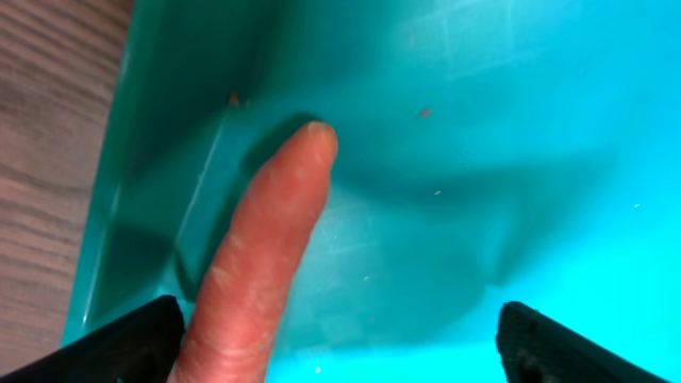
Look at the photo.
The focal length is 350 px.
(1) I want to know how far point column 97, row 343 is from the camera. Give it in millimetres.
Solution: 65
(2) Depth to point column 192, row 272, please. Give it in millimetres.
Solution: 98
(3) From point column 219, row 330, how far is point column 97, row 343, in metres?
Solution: 0.024
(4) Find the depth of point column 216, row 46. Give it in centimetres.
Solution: 6.8
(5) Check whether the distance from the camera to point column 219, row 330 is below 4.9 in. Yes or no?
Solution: Yes
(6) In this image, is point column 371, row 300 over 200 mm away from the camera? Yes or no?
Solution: No
